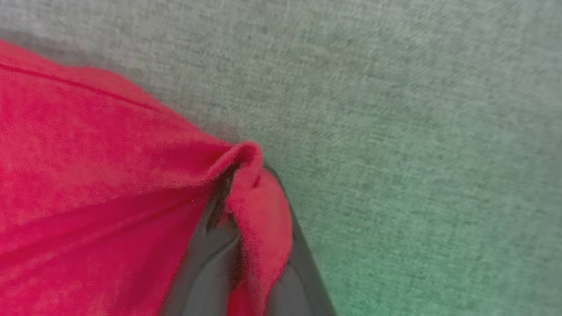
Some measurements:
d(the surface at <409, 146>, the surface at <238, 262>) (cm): 5.1
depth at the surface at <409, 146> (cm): 9.9
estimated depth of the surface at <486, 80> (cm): 9.7
